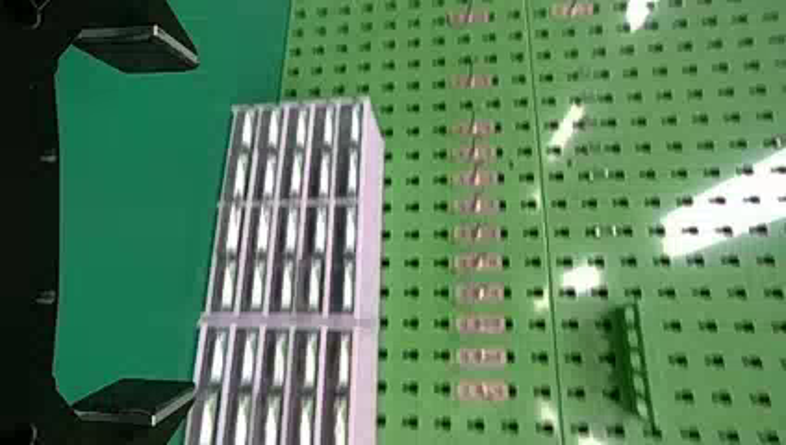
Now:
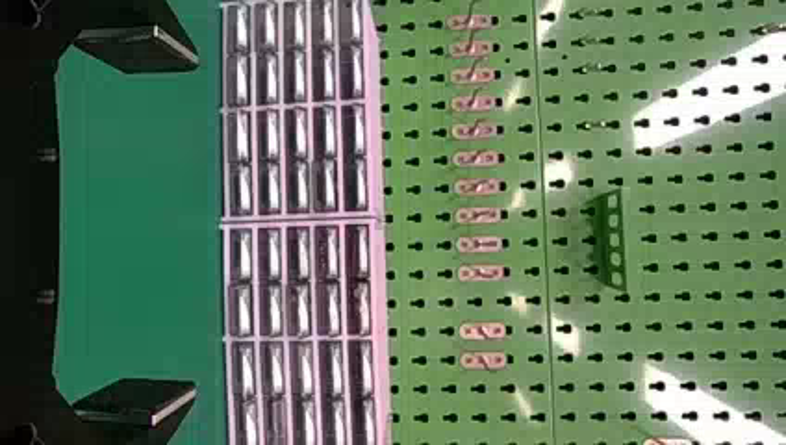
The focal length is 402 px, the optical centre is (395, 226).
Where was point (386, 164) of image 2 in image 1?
[384, 263]
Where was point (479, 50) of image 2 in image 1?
[482, 155]
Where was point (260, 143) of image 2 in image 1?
[250, 238]
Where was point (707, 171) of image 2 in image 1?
[738, 285]
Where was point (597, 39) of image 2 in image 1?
[602, 147]
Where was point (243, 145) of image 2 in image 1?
[233, 240]
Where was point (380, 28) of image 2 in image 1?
[387, 133]
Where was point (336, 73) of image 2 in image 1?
[332, 173]
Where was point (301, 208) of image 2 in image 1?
[283, 309]
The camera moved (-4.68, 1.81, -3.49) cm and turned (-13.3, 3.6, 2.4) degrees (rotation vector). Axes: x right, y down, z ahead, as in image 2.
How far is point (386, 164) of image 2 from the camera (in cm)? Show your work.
Same point in image 1: (384, 263)
Lens distortion: small
Corrected for the turn = (384, 263) rotated by (13.3, -3.6, -2.4) degrees = (358, 170)
Parallax in x = 358 - 386 = -28 px
Pixels from centre = 358 - 395 = -37 px
Depth = (focal length · move right - pixels from centre · move ahead) / parallax = (402 · (-4.68) - (-37) · (-3.49)) / (-28) = (-1881.36 - 129.13) / (-28) = -2010.49 / (-28) = 71.8 cm
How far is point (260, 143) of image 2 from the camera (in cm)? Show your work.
Same point in image 1: (250, 238)
Lens distortion: small
Corrected for the turn = (250, 238) rotated by (13.3, -3.6, -2.4) degrees = (216, 150)
Parallax in x = 216 - 260 = -44 px
Pixels from centre = 216 - 395 = -179 px
Depth = (focal length · move right - pixels from centre · move ahead) / parallax = (402 · (-4.68) - (-179) · (-3.49)) / (-44) = (-1881.36 - 624.71) / (-44) = -2506.07 / (-44) = 57.0 cm
